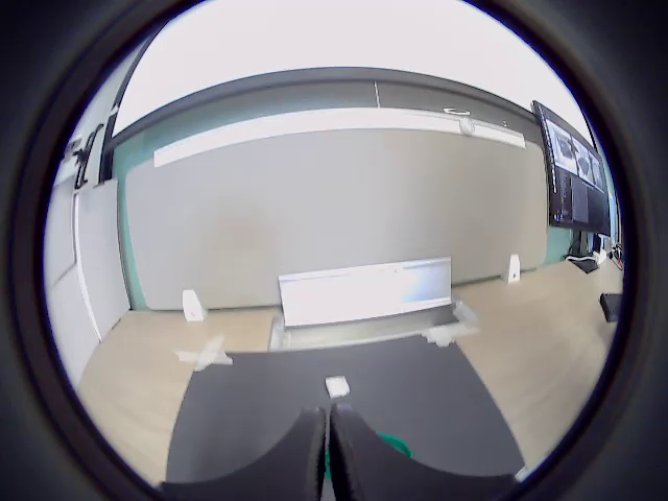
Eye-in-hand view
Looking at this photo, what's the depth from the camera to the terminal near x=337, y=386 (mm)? The depth is 329 millimetres.
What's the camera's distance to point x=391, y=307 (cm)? Its depth is about 52.7 centimetres.
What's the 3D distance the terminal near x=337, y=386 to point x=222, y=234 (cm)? Just about 32.2 centimetres.
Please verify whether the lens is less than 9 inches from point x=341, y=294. No
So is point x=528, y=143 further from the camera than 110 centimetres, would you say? No
